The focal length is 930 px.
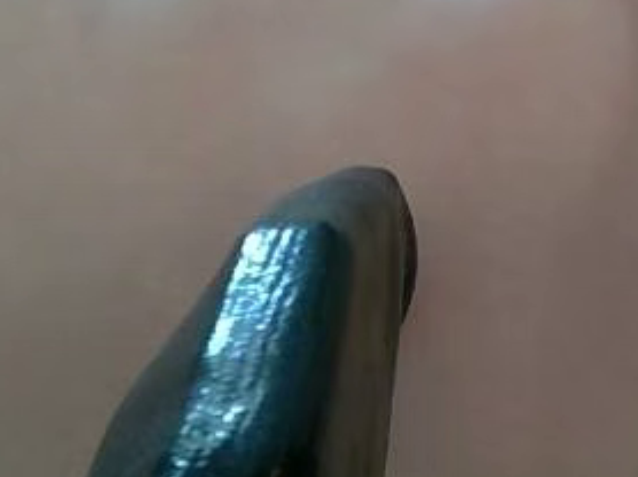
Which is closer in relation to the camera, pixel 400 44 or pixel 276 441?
pixel 276 441

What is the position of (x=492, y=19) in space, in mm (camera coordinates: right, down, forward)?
(22, -27, 112)

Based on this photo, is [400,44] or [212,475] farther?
[400,44]

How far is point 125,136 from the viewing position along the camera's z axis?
0.393 feet

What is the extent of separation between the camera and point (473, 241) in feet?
0.355

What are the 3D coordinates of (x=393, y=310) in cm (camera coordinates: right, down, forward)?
(0.8, 0.7, 9.2)

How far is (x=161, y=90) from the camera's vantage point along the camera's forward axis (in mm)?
120

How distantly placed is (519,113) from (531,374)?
0.104ft

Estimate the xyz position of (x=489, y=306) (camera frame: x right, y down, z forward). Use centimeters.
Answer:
(2.0, 0.8, 10.9)

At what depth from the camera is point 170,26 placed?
121mm

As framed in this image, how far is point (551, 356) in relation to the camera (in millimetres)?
107

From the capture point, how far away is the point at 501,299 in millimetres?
108

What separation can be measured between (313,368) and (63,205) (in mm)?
64

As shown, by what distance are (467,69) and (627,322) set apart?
0.037 metres

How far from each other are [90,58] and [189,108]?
1.5 centimetres

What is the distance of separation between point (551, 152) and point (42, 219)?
0.063m

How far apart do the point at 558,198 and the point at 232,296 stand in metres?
0.051

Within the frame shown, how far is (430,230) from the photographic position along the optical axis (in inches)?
4.25

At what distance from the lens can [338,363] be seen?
67mm

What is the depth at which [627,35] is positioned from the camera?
111mm

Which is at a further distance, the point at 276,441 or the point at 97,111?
the point at 97,111
